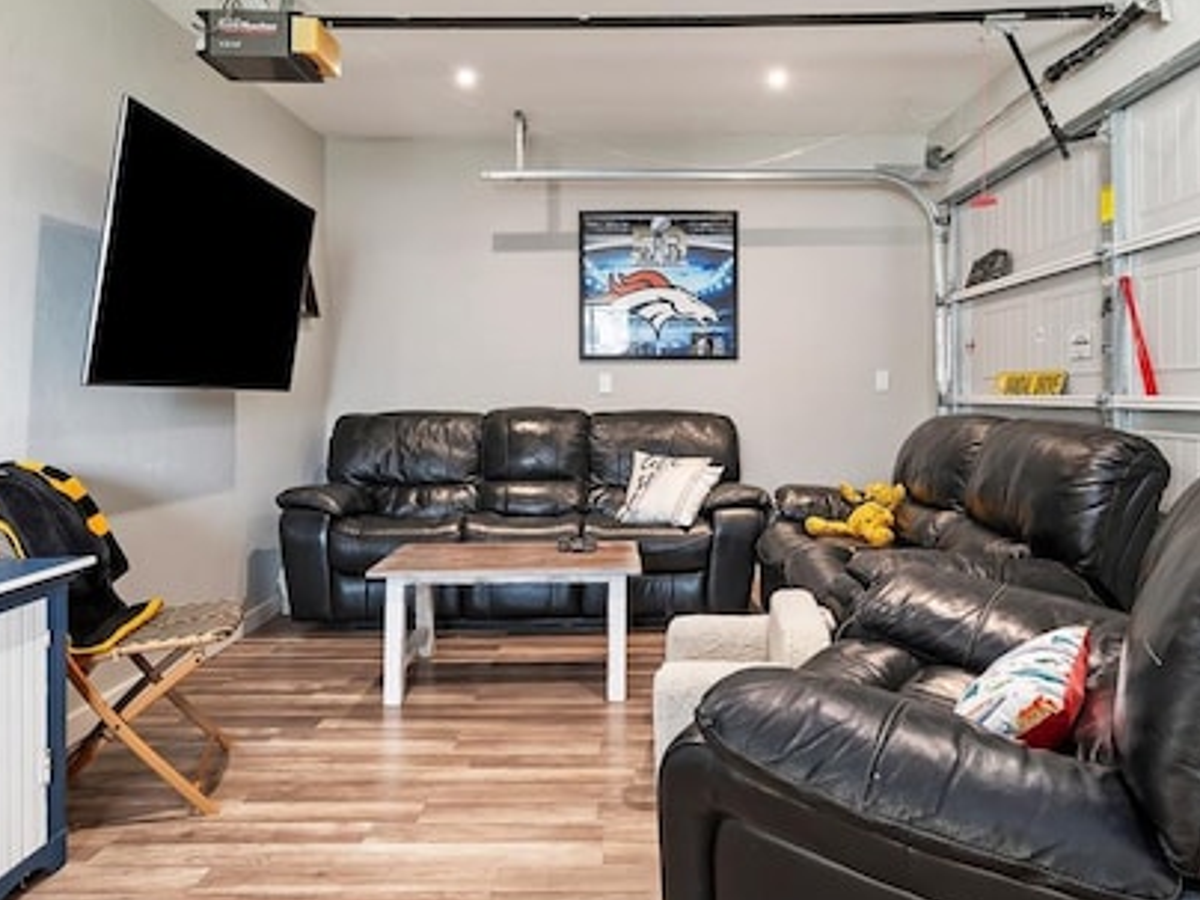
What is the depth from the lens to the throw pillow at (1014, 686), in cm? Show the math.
Edges: (957, 698), (1086, 698)
Actual size across the view ≈ 20.6 cm
Size in the image = 1086 - 957 = 129 px
Focal length ≈ 880 px
Depth = focal length · actual size / size in the image = 880 · 20.6 / 129 = 140.5 cm
